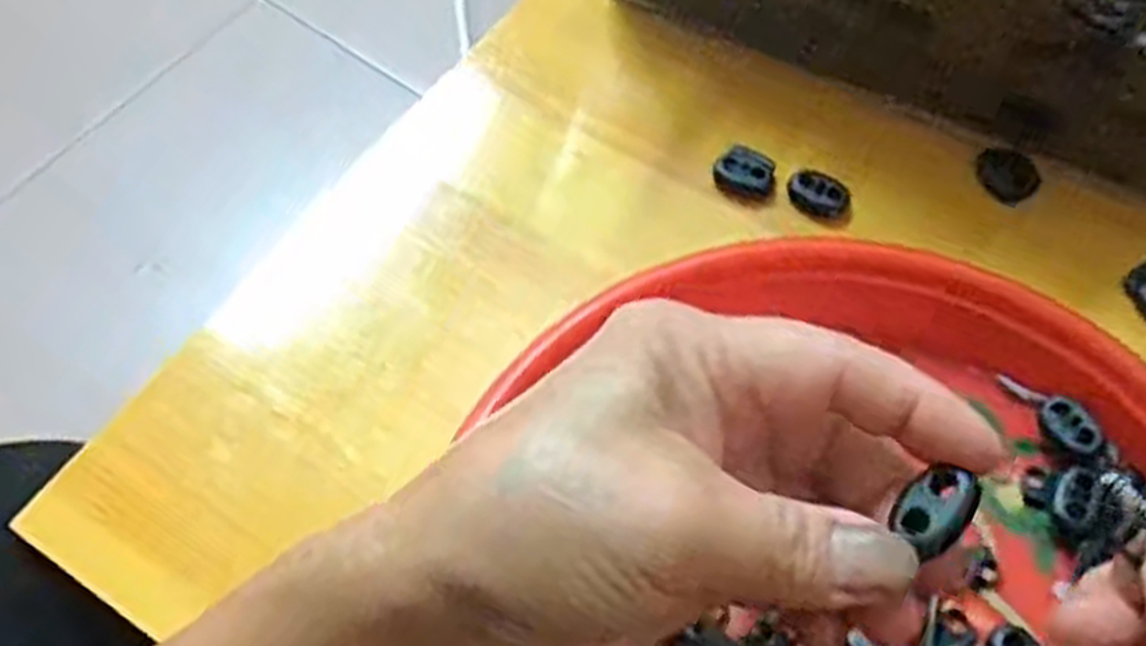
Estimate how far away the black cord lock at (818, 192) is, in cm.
37.3
